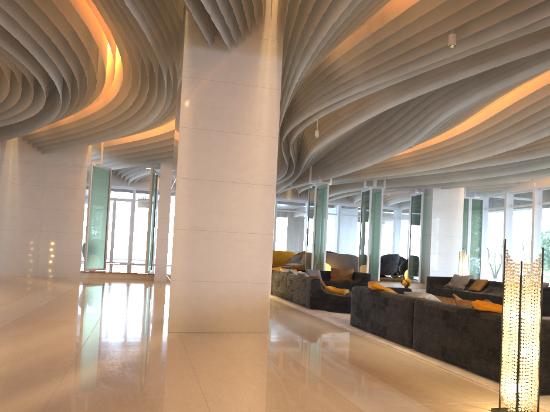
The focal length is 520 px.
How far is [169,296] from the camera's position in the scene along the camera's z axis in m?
6.39

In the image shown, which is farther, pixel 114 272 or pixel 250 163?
pixel 114 272

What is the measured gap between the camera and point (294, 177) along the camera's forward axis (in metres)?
17.8

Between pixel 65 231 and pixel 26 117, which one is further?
pixel 65 231

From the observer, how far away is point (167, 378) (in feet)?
13.2

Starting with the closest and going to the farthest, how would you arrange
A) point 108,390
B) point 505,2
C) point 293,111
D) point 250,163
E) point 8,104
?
point 108,390 < point 505,2 < point 250,163 < point 293,111 < point 8,104

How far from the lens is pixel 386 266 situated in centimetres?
2101

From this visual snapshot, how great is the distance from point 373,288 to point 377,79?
300cm

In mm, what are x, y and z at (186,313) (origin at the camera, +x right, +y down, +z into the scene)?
(-1072, 1306, 6313)

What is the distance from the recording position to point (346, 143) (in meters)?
14.0

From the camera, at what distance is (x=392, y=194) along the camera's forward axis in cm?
2267

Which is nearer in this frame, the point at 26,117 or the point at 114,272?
the point at 26,117

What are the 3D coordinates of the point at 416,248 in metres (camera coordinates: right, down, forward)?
(5.06, 1.51, 18.43)

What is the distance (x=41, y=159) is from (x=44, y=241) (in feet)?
7.74

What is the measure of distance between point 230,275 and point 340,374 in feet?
7.98

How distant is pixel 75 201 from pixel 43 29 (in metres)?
9.37

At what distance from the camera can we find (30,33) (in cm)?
671

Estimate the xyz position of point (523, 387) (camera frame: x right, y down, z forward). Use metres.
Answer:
(1.64, 1.20, 3.31)

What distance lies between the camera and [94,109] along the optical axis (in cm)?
1179

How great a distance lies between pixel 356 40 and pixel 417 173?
886cm

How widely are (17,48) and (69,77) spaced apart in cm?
160

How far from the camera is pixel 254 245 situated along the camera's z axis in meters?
6.58

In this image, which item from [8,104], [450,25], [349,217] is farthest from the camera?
[349,217]
